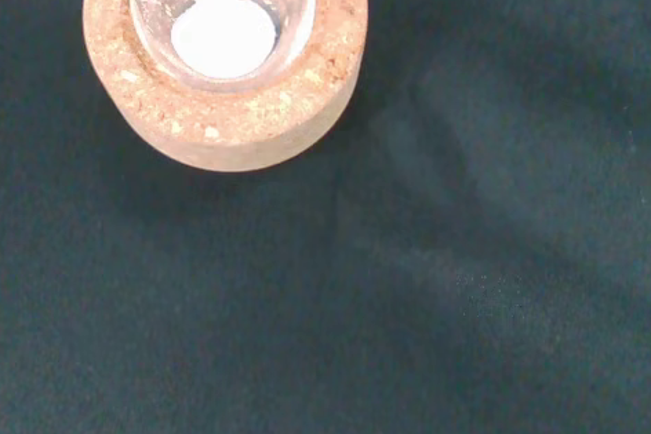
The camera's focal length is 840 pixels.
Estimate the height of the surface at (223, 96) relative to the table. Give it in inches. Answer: 1.2
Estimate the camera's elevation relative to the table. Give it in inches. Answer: 9.4
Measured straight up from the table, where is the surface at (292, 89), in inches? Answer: 1.2
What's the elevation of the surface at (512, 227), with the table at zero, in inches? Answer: 0.0
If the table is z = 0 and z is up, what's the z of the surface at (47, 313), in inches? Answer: 0.0
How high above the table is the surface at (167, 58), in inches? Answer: 1.2
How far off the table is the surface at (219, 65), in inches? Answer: 1.2
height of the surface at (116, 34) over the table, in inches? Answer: 1.2
